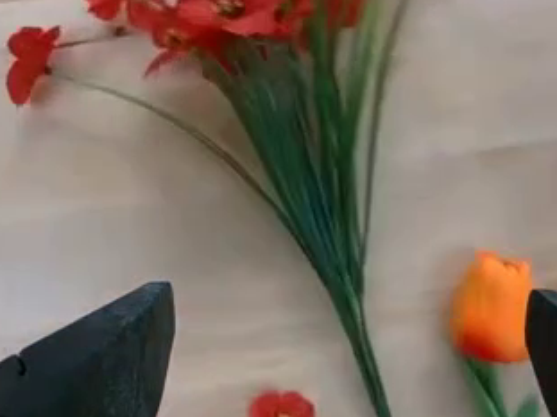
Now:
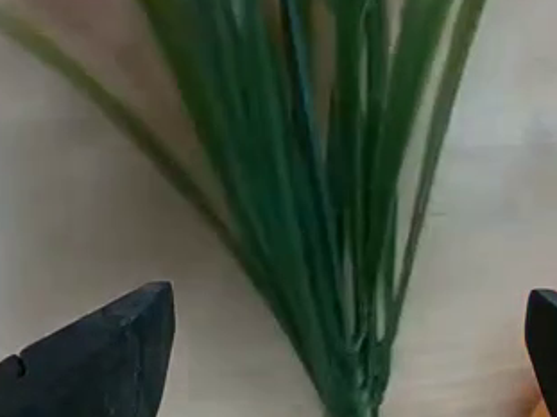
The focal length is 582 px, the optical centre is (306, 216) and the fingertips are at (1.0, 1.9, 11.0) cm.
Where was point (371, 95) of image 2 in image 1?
[335, 137]
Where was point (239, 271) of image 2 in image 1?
[284, 230]
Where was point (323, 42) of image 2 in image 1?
[312, 117]
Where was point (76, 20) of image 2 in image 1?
[204, 117]
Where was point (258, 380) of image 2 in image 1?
[294, 292]
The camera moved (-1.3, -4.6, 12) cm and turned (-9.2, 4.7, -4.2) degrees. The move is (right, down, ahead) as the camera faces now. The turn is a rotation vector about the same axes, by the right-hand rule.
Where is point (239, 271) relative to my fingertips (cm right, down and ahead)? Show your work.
Same point in image 1: (284, 230)
Lens distortion: small
Without the rotation = (284, 230) rotated by (9.2, -4.7, 4.2) degrees = (238, 132)
Shift in y = 132 − 271 = -139 px
Pixels from centre = 132 − 216 = -84 px
Depth = (focal length × move down − pixels from centre × move ahead) / shift = (582 × (-4.6) − (-84) × 12) / (-139) = (-2677.2 − (-1008)) / (-139) = -1669.2 / (-139) = 12.0 cm
Right of the camera = (x − centre x) × depth / focal length = (239 − 306) × 12.0 / 582 = -1.4 cm
Down from the camera = (y − centre y) × depth / focal length = (271 − 216) × 12.0 / 582 = 1.1 cm
Offset = (right, down, depth) − fingertips = (-1.4, 1.1, 12.0) − (1.0, 1.9, 11.0) = (-2.4, -0.8, 1.0) cm
Is that point where the fingertips would close? maybe
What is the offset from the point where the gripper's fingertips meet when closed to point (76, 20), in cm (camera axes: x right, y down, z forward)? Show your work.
Same point in image 1: (204, 117)
Lens distortion: small
Without the rotation = (204, 117) rotated by (9.2, -4.7, 4.2) degrees = (160, 5)
Shift in x = 160 − 76 = 84 px
Pixels from centre = 160 − 306 = -146 px
Depth = (focal length × move right − pixels from centre × move ahead) / shift = (582 × (-1.3) − (-146) × 12) / 84 = (-756.6 − (-1752)) / 84 = 995.4 / 84 = 11.8 cm
Right of the camera = (x − centre x) × depth / focal length = (76 − 306) × 11.8 / 582 = -4.7 cm
Down from the camera = (y − centre y) × depth / focal length = (20 − 216) × 11.8 / 582 = -4.0 cm
Offset = (right, down, depth) − fingertips = (-4.7, -4.0, 11.8) − (1.0, 1.9, 11.0) = (-5.7, -5.9, 0.8) cm
Is that point where the fingertips would close? no
